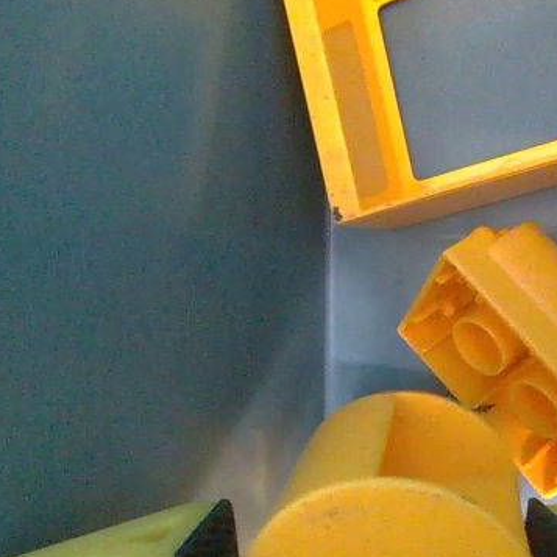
1. If the wrist camera were rolled a half turn about its viewing axis before the shot, which side of the yellow bricks would the yellow round brick at (x=403, y=454) appear on, right or left?
Right.
2. If a detector's box slid from the yellow bricks onto the yellow round brick at (x=403, y=454) by mistake, did it slide right or left?
Left.
